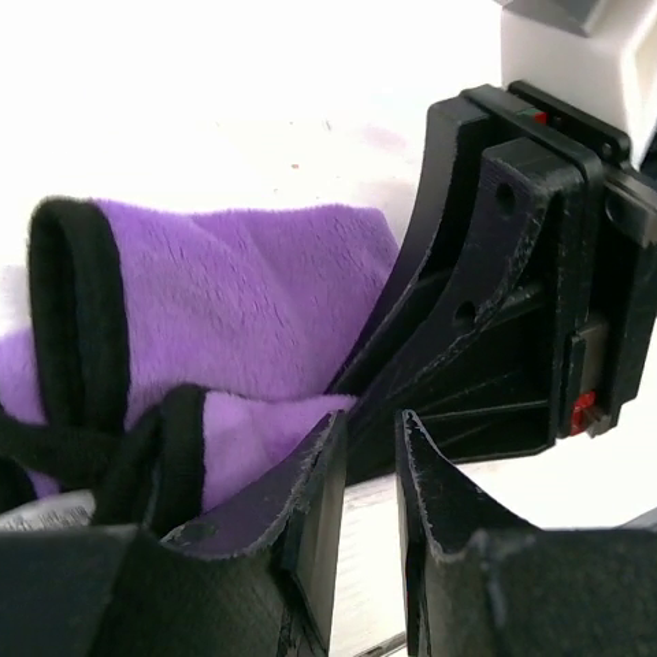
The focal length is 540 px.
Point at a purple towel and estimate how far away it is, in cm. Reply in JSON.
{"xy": [208, 327], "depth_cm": 15.6}
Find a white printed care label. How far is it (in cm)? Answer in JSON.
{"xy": [69, 509], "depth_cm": 13.2}
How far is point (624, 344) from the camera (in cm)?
14.3
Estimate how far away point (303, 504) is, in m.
0.088
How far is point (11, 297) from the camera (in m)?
0.150
